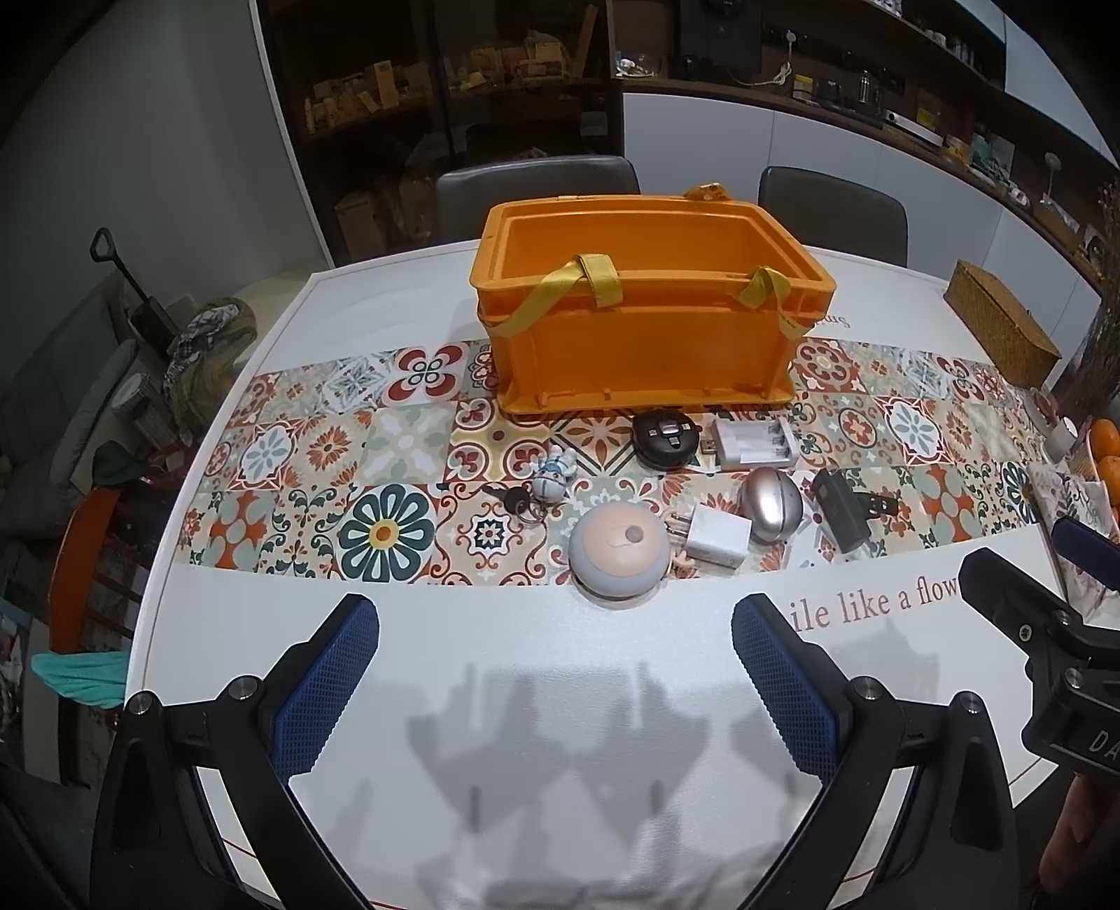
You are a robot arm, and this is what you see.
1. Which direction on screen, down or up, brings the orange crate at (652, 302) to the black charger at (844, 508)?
Down.
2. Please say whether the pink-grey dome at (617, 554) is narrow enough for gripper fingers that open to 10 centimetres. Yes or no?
Yes.
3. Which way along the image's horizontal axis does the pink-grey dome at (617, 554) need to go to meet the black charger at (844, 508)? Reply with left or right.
Right.
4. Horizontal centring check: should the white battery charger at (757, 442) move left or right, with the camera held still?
Left.
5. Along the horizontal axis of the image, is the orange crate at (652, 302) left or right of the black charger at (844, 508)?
Left.
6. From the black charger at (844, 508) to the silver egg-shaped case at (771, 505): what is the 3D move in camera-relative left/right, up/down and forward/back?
6.9 centimetres to the left, 0.4 centimetres up and 0.7 centimetres forward.
